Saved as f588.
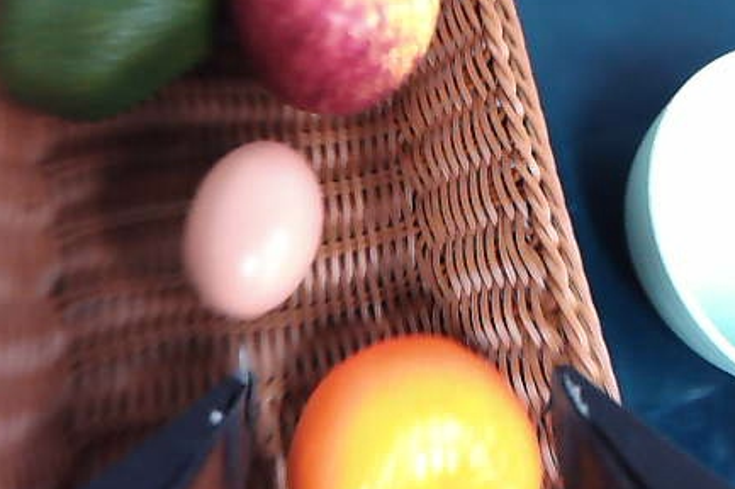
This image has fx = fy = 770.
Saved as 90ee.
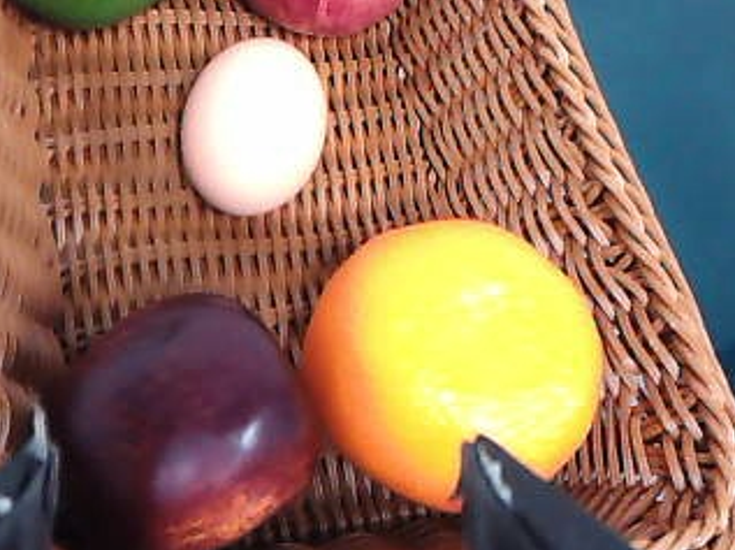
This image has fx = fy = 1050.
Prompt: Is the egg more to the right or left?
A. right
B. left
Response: B

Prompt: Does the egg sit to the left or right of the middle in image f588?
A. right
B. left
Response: B

